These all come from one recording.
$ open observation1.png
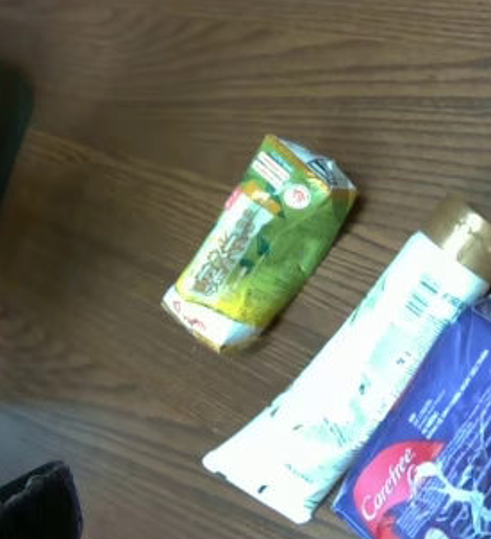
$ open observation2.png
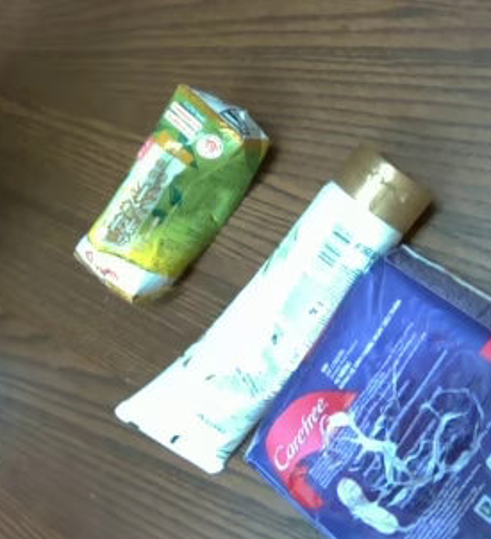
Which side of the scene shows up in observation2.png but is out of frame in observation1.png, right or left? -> Right.
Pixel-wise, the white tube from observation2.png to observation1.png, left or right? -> Right.
